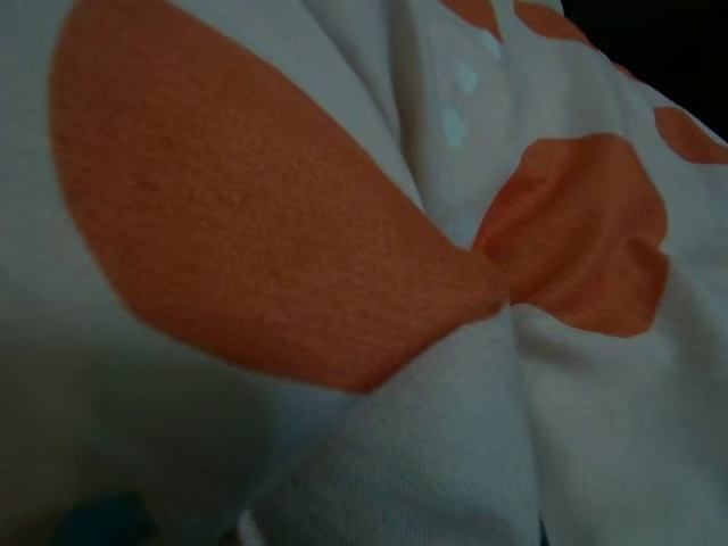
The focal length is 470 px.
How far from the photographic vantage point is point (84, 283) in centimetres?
6.2

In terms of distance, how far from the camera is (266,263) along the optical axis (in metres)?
0.06

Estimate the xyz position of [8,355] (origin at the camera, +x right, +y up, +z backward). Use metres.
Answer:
(-0.048, -0.011, -0.061)

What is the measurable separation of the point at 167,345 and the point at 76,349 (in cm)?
1.2

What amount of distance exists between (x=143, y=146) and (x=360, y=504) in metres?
0.06

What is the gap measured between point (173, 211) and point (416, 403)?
1.67 inches

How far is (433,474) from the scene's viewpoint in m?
0.06

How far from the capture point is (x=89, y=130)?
63 mm

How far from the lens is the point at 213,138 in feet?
0.21

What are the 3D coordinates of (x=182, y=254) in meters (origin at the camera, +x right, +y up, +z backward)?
(-0.025, 0.002, -0.063)

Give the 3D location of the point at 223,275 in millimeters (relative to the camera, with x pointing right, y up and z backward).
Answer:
(-20, -1, -63)

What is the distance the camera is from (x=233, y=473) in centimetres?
6.7

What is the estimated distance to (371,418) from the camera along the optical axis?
6.4cm

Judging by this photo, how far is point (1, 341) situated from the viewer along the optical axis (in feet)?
0.20

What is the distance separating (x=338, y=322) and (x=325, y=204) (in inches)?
0.63

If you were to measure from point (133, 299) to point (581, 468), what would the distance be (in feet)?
0.27

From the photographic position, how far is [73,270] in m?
0.06

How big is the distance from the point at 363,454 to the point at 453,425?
0.042ft
